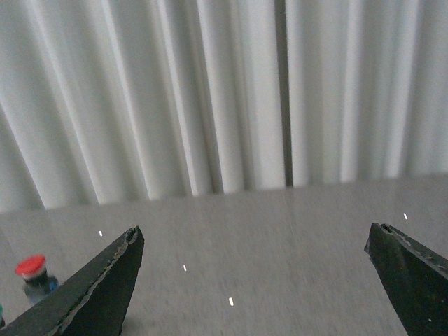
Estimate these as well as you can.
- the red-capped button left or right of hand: Left
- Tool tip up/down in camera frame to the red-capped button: Down
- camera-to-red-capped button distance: 0.358 meters
